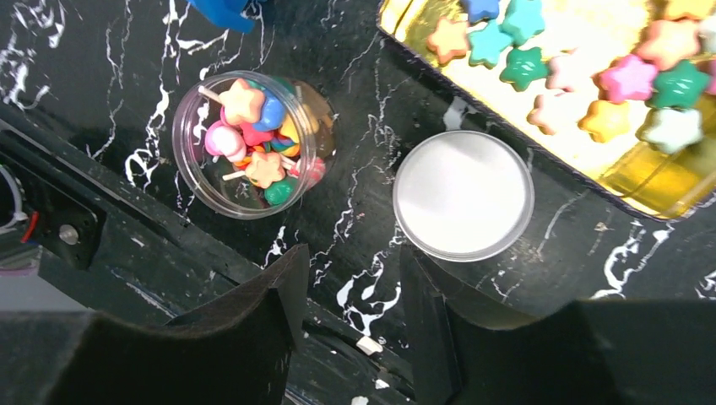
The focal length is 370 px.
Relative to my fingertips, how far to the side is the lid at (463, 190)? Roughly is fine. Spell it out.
Seventy-one millimetres right
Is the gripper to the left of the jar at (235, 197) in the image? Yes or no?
No
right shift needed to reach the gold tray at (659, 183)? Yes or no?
Yes
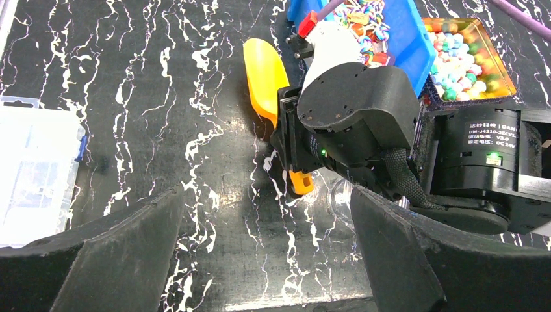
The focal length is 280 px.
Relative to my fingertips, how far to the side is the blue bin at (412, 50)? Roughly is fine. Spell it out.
Two hundred eleven millimetres right
